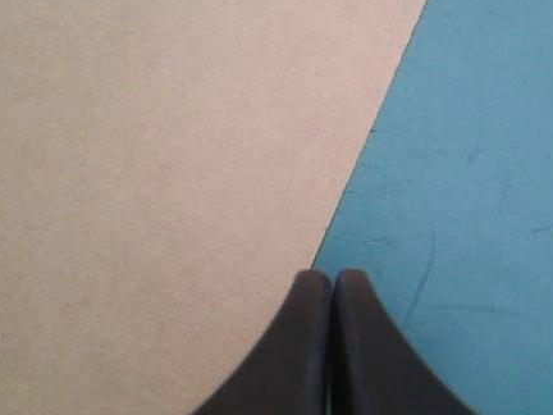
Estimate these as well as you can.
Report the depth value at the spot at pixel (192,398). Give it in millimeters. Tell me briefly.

Somewhere near 252 millimetres.

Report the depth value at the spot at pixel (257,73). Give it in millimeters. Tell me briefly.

Somewhere near 265 millimetres.

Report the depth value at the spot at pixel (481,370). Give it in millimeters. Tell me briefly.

Somewhere near 248 millimetres.

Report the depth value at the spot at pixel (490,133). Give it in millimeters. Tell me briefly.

Somewhere near 258 millimetres.

